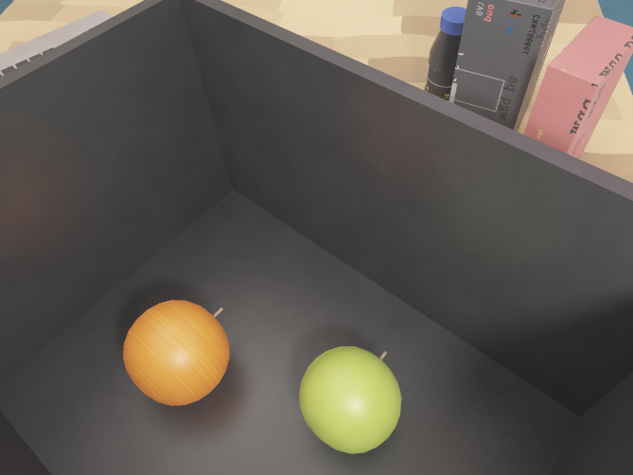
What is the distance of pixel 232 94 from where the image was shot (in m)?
0.409

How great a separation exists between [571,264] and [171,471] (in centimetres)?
31.1

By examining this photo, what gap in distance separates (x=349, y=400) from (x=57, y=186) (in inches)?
10.12

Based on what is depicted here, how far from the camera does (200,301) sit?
0.463 metres

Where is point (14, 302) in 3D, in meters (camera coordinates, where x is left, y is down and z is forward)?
(0.231, 0.049, 0.397)

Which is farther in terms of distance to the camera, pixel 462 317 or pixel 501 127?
pixel 462 317

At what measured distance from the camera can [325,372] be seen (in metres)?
0.345

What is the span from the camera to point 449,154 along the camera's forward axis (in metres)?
0.290

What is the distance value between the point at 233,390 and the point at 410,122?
255 millimetres

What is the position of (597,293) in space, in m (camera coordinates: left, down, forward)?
(-0.160, 0.032, 0.285)

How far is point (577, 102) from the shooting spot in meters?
0.358

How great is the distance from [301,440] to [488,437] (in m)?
0.140

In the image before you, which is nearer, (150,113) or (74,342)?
(150,113)

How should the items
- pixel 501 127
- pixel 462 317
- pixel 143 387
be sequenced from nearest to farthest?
pixel 501 127 → pixel 143 387 → pixel 462 317

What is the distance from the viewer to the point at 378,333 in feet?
1.424

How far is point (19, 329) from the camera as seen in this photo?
0.415m

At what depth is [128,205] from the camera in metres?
0.436
